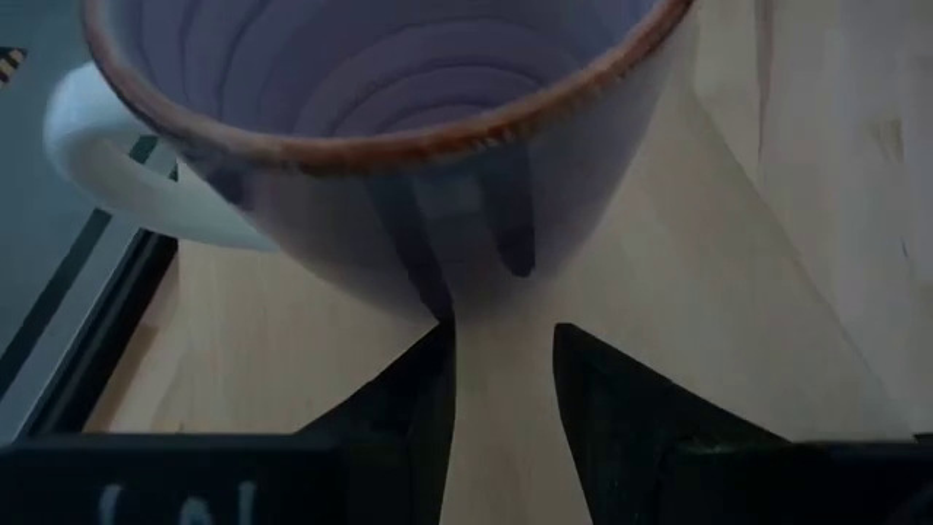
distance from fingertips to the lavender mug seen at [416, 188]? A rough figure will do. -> 6 cm in a straight line.
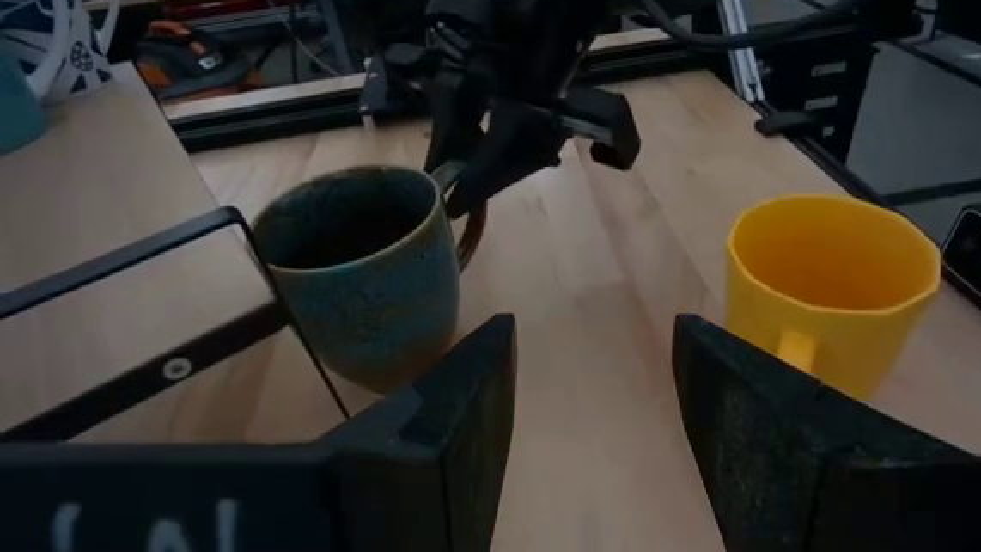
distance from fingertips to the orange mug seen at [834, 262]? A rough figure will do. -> 23 cm in a straight line.
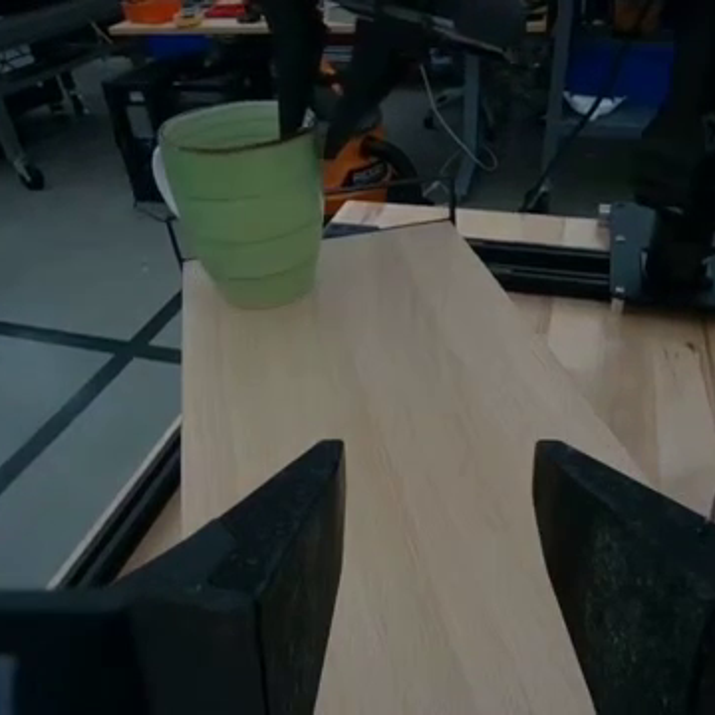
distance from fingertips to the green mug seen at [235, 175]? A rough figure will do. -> 27 cm in a straight line.
